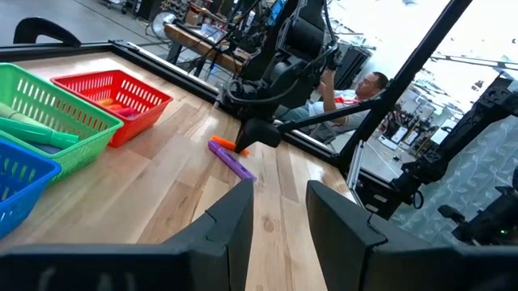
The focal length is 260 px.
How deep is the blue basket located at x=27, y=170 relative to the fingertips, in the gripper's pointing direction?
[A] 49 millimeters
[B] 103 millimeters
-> B
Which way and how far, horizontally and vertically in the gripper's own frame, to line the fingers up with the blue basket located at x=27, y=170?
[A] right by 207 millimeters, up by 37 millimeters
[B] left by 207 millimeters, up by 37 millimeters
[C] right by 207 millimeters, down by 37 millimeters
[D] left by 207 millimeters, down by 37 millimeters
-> D
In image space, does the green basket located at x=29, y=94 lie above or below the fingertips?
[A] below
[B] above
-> B
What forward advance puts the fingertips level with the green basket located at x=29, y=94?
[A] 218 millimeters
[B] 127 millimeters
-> A
